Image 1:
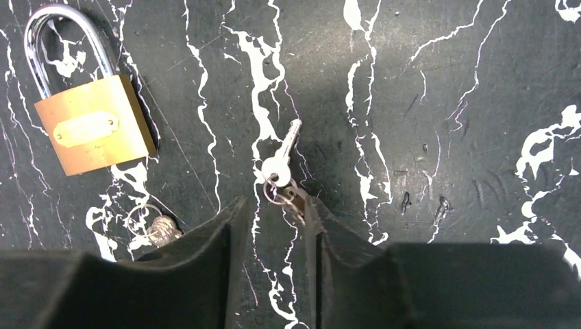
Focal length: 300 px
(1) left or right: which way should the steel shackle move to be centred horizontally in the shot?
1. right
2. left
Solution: 1
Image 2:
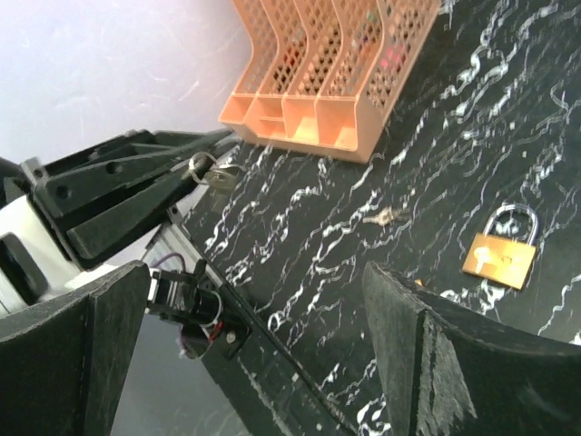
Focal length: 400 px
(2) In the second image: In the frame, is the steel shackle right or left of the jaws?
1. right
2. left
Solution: 1
